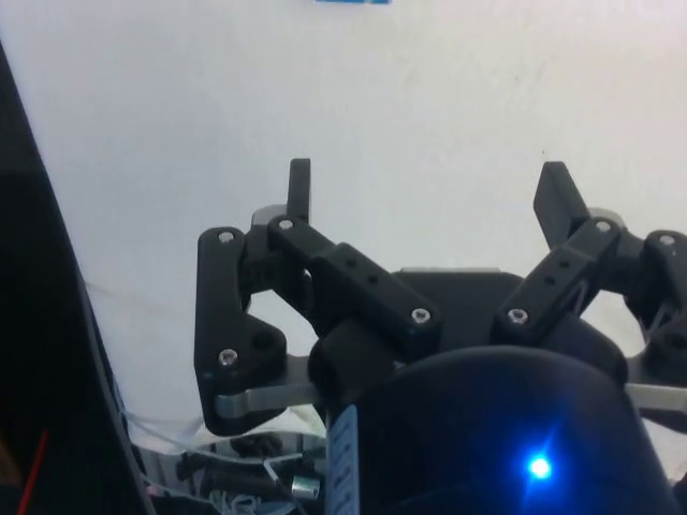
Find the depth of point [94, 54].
about 49.4 cm
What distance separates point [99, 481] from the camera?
about 103.9 cm
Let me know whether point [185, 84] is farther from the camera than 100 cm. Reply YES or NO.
NO
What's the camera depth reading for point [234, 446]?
about 91.0 cm
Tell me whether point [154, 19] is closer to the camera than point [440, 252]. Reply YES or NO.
YES
